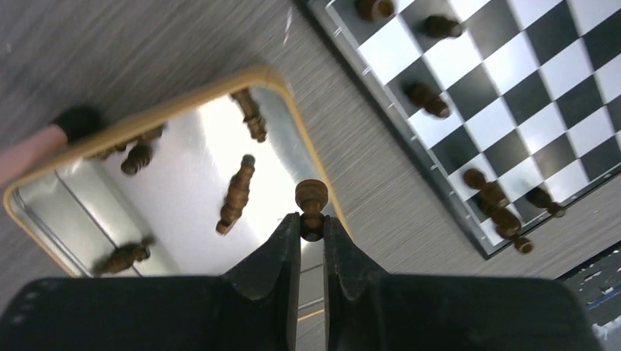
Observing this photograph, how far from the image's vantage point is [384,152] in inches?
10.89

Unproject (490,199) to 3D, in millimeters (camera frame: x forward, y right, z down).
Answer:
(261, 139, 19)

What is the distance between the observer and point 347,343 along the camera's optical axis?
0.183 ft

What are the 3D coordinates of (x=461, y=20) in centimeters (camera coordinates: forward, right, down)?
(22.2, 9.9, -10.1)

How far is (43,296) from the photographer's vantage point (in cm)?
3.3

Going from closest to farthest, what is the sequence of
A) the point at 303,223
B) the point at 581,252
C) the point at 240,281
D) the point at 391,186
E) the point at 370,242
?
1. the point at 240,281
2. the point at 303,223
3. the point at 391,186
4. the point at 370,242
5. the point at 581,252

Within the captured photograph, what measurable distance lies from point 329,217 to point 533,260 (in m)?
0.318

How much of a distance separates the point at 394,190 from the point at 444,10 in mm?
142

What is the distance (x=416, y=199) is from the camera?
300mm

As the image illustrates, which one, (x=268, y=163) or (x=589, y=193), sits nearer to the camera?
(x=268, y=163)

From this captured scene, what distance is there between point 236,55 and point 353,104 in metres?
0.090

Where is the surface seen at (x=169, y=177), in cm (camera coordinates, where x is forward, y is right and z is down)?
(26.3, -10.8, 0.2)

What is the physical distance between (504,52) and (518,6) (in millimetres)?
29

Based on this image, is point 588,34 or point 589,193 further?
point 589,193

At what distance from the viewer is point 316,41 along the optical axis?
234mm

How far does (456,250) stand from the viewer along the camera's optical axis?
0.331 meters

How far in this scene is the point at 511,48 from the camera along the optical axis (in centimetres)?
23.3

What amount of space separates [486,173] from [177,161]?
0.244 metres

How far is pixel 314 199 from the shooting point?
154 mm

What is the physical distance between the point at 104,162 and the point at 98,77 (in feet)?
0.204

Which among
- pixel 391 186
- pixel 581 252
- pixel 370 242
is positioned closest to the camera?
pixel 391 186

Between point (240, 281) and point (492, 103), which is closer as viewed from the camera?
point (240, 281)

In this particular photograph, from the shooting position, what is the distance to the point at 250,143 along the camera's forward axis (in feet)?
0.845
